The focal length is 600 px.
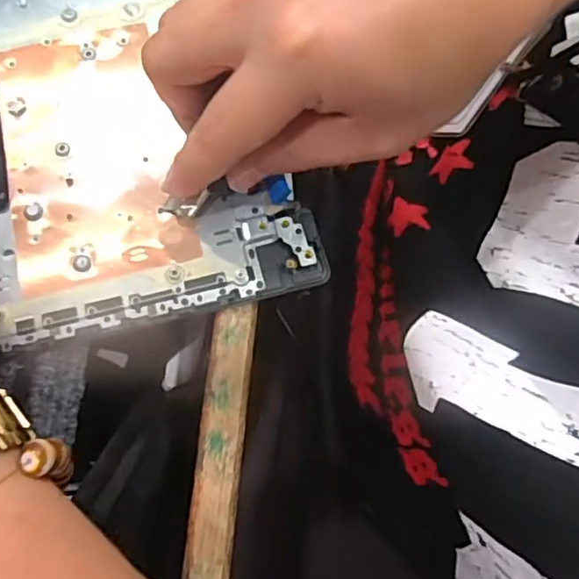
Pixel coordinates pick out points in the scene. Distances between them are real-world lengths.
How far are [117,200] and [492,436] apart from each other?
17.7cm

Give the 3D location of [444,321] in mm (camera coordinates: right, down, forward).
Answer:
(65, 12, 275)

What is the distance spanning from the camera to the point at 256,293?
262 mm

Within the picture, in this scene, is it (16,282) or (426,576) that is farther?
(426,576)

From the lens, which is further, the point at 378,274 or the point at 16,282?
the point at 378,274

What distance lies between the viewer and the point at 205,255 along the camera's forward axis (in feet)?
0.863

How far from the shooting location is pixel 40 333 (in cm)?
24.8

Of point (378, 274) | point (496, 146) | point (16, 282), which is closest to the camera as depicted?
point (16, 282)

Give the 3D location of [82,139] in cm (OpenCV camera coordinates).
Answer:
(-9.8, -7.1, 27.0)

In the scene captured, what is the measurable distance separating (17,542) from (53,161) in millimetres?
167

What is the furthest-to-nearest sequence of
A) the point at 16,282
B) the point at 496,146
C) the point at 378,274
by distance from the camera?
the point at 378,274 → the point at 496,146 → the point at 16,282

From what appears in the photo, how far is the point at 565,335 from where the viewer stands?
0.237m

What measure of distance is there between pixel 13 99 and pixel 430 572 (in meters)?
0.367

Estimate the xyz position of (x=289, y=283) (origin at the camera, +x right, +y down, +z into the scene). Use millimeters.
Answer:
(-1, -3, 264)

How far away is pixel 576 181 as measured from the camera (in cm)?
27.8

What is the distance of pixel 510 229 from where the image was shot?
290mm

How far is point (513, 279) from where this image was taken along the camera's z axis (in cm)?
27.0

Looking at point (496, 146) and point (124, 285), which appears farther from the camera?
point (496, 146)

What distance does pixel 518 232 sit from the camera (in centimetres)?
28.6

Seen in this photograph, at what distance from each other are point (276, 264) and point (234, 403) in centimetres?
6.1

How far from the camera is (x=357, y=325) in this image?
38.0cm

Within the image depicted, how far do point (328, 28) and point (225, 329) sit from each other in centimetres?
13.4

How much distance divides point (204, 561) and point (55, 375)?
92 millimetres
